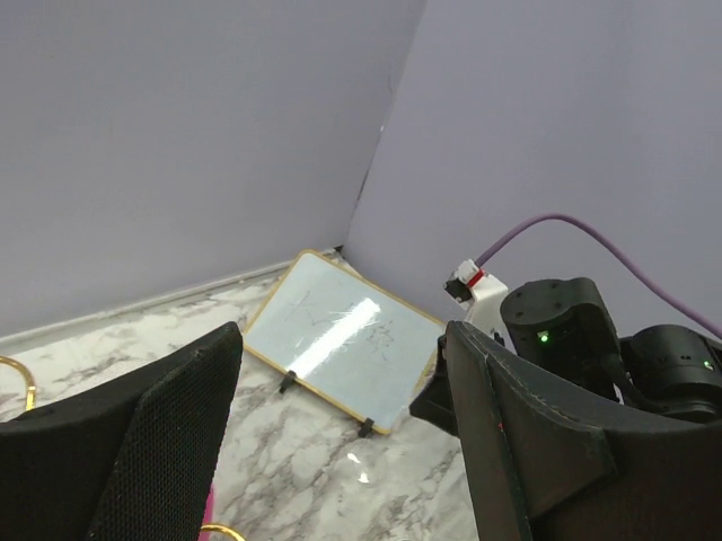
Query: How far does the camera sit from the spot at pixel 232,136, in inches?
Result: 27.8
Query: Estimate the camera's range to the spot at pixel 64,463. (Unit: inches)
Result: 2.4
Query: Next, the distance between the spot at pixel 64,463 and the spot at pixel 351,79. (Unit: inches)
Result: 32.8
